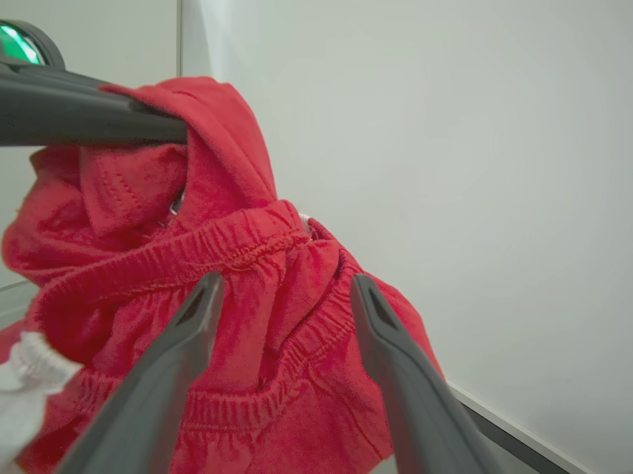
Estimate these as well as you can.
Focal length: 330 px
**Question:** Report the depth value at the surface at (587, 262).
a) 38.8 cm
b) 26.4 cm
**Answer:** a)

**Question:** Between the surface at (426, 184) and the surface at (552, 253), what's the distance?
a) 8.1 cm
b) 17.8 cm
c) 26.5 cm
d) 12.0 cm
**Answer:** b)

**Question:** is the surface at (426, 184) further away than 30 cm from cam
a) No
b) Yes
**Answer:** b)

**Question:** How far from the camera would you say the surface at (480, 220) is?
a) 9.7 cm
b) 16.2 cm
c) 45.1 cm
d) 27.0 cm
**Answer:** c)

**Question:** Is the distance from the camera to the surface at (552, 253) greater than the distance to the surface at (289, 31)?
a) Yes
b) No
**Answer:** b)

